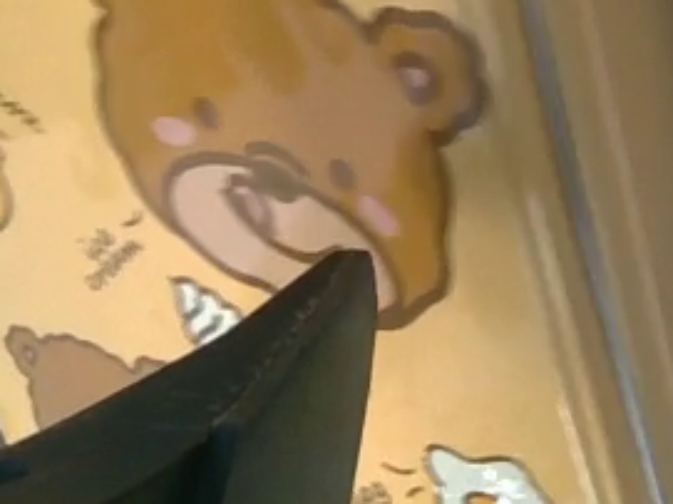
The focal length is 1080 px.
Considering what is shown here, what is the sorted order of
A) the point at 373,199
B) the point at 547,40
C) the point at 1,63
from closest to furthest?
the point at 547,40 → the point at 373,199 → the point at 1,63

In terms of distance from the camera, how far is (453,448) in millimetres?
192

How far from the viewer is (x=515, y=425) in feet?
0.58

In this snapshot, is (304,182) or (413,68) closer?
(413,68)

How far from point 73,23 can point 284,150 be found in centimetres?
4.8

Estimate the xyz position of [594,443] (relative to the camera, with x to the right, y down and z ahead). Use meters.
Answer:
(0.041, 0.030, 0.169)

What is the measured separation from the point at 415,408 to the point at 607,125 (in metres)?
0.07

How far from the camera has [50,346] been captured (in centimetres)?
26.4

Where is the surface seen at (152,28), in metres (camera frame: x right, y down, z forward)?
(-0.030, -0.038, 0.186)

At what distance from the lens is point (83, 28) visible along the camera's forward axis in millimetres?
199

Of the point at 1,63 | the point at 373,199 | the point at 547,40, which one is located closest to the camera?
the point at 547,40

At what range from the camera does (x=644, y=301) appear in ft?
0.54

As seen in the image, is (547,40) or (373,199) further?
(373,199)

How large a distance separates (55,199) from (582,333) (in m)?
0.12

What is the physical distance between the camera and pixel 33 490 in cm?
7.6

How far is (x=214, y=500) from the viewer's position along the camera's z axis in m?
0.08

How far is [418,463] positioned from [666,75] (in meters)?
0.08

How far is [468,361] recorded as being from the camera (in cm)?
17.8

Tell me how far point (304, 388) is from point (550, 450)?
7.7 centimetres

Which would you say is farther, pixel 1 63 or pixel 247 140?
pixel 1 63

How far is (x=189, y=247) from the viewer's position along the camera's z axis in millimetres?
212

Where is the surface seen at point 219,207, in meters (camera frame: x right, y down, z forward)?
(-0.020, -0.008, 0.200)

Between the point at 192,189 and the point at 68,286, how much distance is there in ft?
0.19
